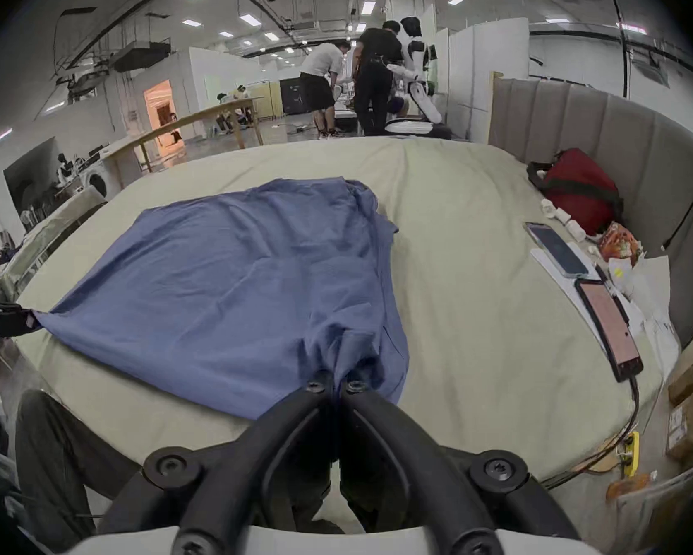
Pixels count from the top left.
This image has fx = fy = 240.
In this picture, how far from the camera is the spot at pixel (420, 90), in cm?

approx. 178.4 cm

Need depth of the shirt at (242, 282) from the camera. Use cm.

approx. 24.0 cm

So how far is the shirt at (242, 282) from the spot at pixel (285, 117), in cm?

approx. 746.5 cm

Of the spot at pixel (266, 320) and the spot at pixel (285, 117), which is a longer way from the camera?

the spot at pixel (285, 117)

From where this photo was taken, how far away is the spot at pixel (340, 303), in cm?

approx. 20.7 cm

Can you estimate how far the spot at pixel (501, 109) is from the spot at pixel (340, 303), in cm?

approx. 109.1 cm

